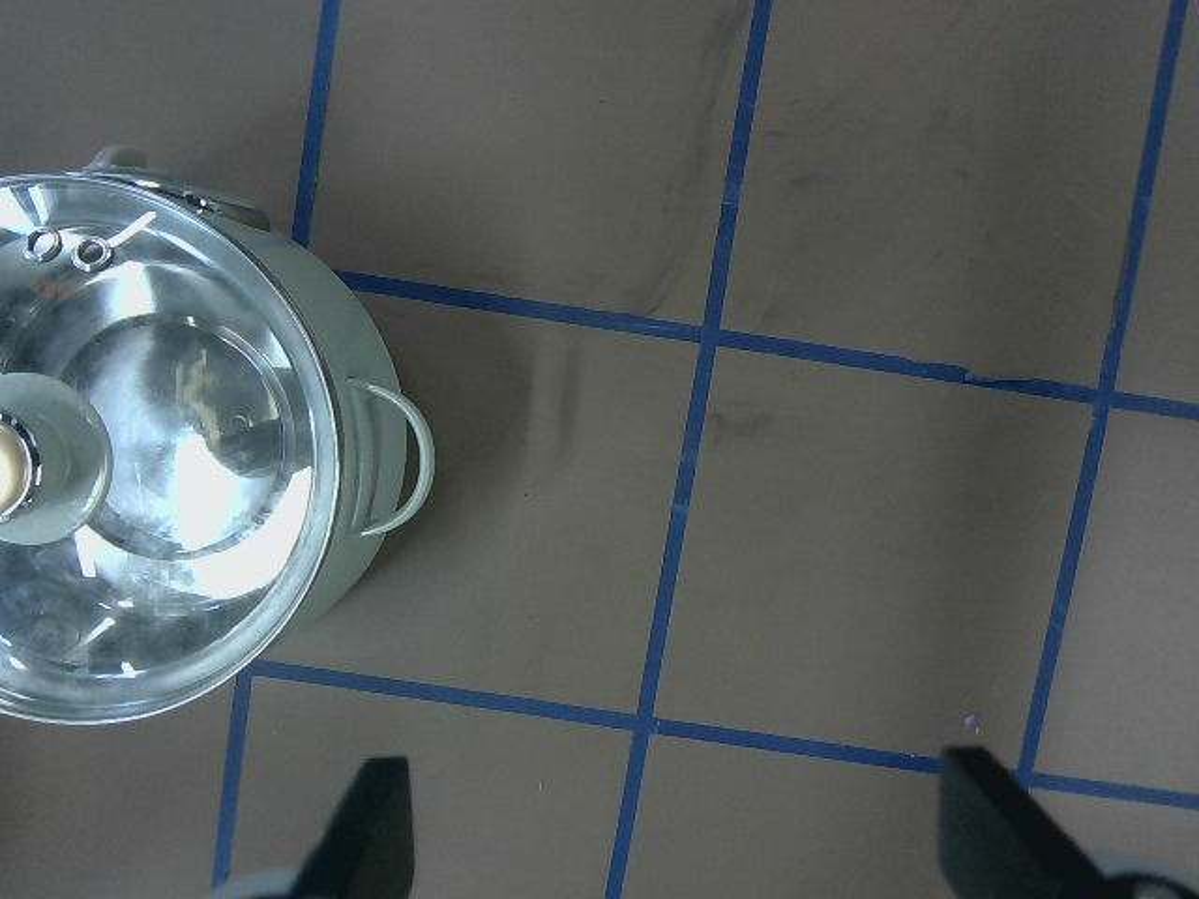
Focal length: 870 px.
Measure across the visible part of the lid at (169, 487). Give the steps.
Physical size ≈ 22.3 cm
Opposite edges: (169, 201), (169, 705)
Size in pixels = 705 - 201 = 504 px
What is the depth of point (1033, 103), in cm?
49.6
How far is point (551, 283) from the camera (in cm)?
50.4
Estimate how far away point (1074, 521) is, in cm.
52.0
